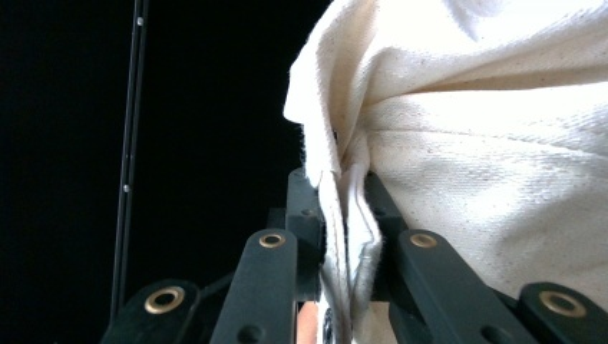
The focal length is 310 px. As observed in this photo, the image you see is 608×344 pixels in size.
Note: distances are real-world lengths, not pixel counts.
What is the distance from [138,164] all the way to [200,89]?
0.32 m

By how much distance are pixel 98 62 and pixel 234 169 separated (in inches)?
21.24

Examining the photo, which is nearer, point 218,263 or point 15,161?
point 15,161

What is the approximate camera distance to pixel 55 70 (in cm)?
88.9

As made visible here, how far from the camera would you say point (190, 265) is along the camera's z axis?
3.813 ft

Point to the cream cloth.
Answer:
(488,144)

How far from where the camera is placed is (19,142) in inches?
34.81

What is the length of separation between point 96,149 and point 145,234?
319 mm

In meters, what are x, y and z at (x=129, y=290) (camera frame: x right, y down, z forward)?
(-0.607, 0.415, 1.082)

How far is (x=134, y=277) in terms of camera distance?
108.0 centimetres

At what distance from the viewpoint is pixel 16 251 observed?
0.93 metres

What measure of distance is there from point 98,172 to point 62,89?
0.26 m

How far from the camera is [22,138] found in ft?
2.91

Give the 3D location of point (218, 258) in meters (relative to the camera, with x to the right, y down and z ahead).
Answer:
(-0.329, 0.339, 1.209)

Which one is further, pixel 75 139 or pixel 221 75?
pixel 221 75

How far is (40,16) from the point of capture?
0.86 m

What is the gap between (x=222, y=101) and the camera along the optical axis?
1113mm

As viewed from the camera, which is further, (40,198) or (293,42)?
(293,42)
